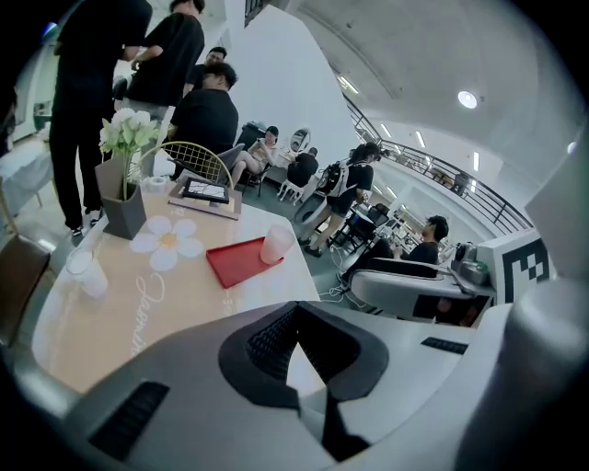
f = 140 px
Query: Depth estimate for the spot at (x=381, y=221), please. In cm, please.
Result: Roughly 267.8 cm.
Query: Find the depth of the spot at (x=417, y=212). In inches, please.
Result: Roughly 148.9 in.
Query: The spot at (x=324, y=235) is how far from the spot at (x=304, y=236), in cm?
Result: Roughly 28.5 cm.
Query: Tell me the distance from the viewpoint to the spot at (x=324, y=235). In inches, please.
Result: Roughly 67.0 in.
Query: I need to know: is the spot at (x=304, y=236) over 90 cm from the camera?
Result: Yes.
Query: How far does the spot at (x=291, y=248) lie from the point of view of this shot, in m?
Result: Roughly 0.498 m.
